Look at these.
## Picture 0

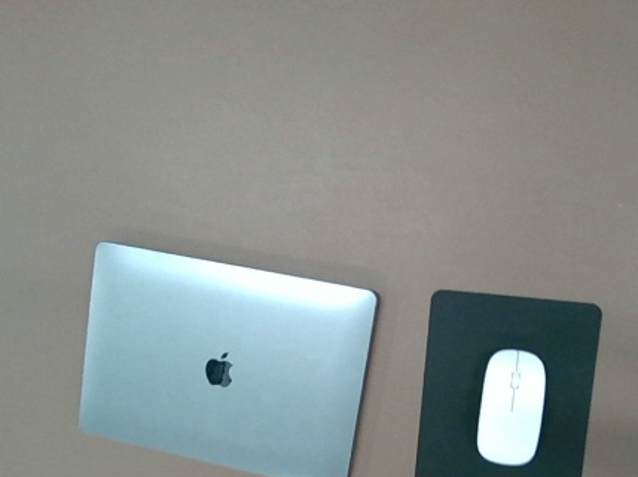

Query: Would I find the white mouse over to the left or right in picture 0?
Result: right
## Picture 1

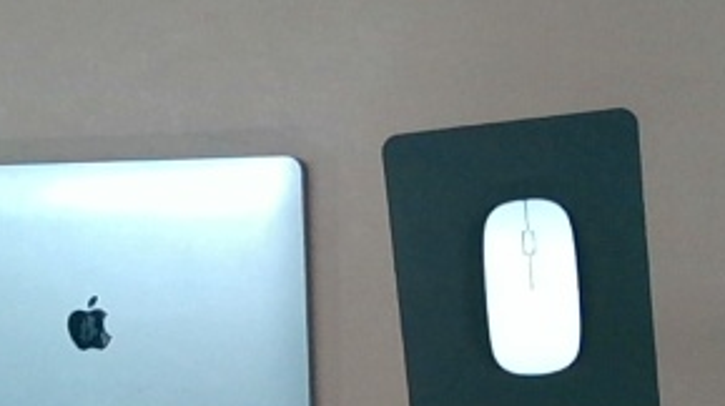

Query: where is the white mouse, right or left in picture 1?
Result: right
